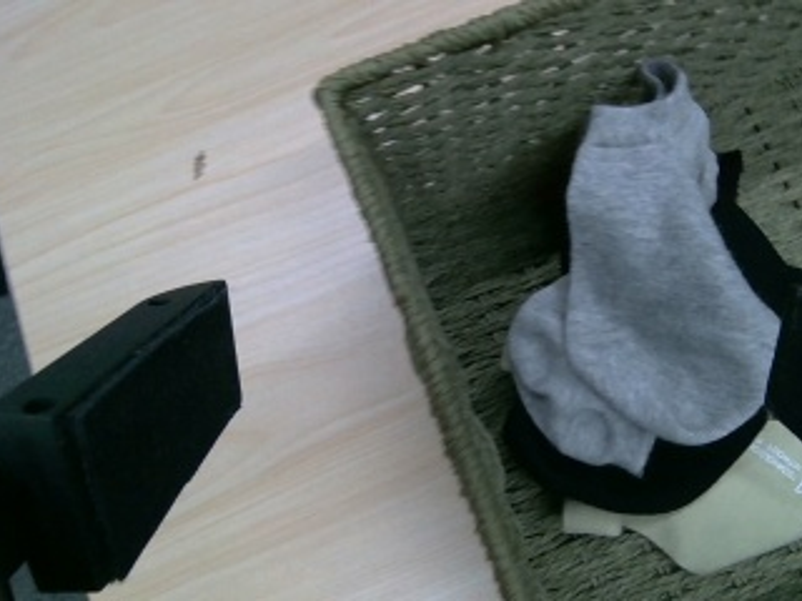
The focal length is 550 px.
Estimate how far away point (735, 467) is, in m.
0.22
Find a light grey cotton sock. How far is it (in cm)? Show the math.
Location: (640, 341)
Endpoints: (520, 311), (723, 240)
Span in pixels = √((723 − 520)² + (311 − 240)²) = 215 px
True span ≈ 7.5 cm
Depth = focal length × true span ÷ span in pixels = 550 × 7.5 ÷ 215 = 19.2 cm
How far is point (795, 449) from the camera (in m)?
0.22
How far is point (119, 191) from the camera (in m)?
0.28
